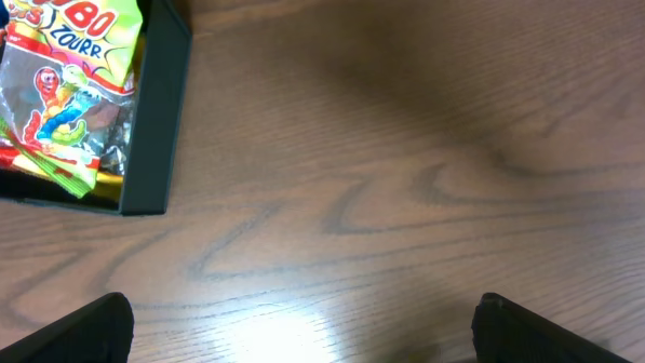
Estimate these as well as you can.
**Question:** Shift the hand to face the Haribo bag located at (63, 90): how much over and up or down?
**Answer:** Left: 7.2 in, up: 1.3 in.

**Question:** From the tips of the fingers, how far forward along the approach axis is the Haribo bag located at (63, 90)?
**Answer:** About 7.9 in.

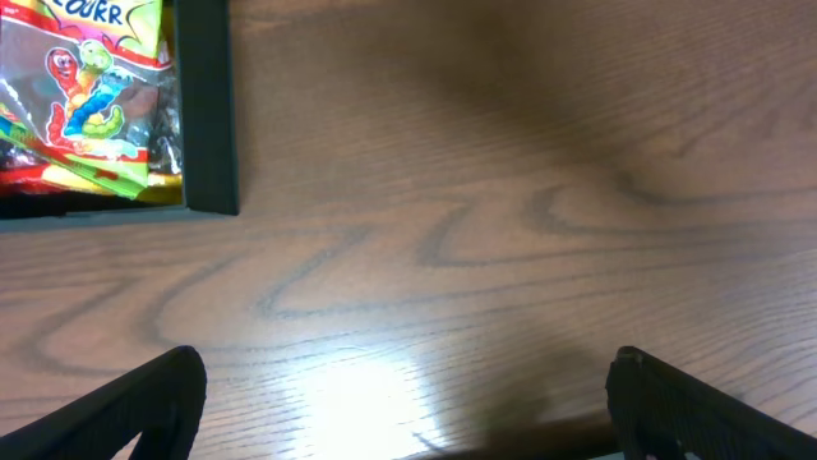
**Question:** Shift the hand to face the Haribo bag located at (86, 65): how much over and up or down?
**Answer:** Left: 7.8 in, up: 2.3 in.

**Question:** From the tips of the fingers, how far forward along the approach axis is the Haribo bag located at (86, 65)?
**Answer:** About 7.8 in.

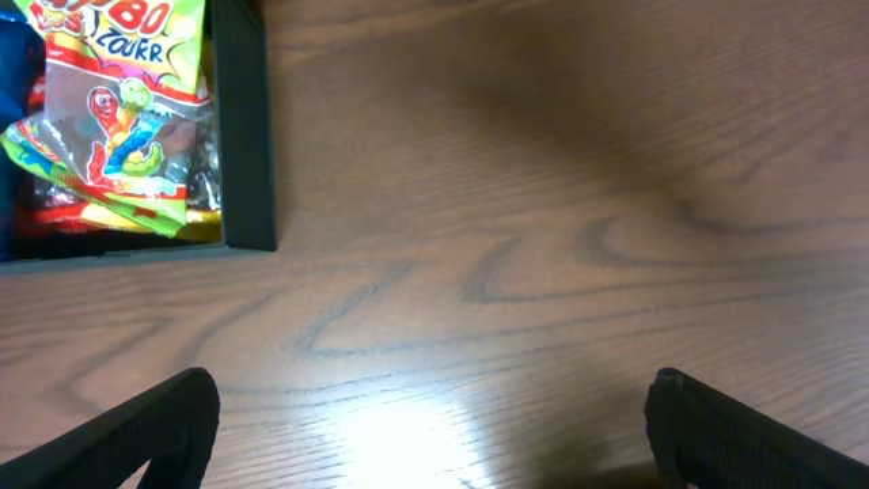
**Question:** Shift the hand to face the Haribo bag located at (113, 131): how much over and up or down?
**Answer:** Left: 7.6 in, up: 0.9 in.

**Question:** From the tips of the fingers, how far forward along the approach axis is the Haribo bag located at (113, 131)?
**Answer:** About 7.7 in.

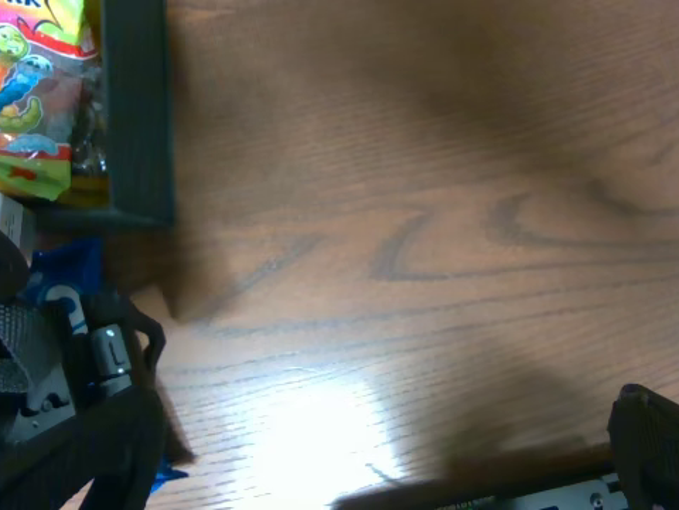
**Question:** Shift the hand to face the Haribo bag located at (16, 51): how much over and up or down?
**Answer:** Left: 8.2 in, up: 2.7 in.

**Question:** From the tips of the fingers, how far forward along the approach axis is the Haribo bag located at (16, 51)?
**Answer:** About 8.0 in.

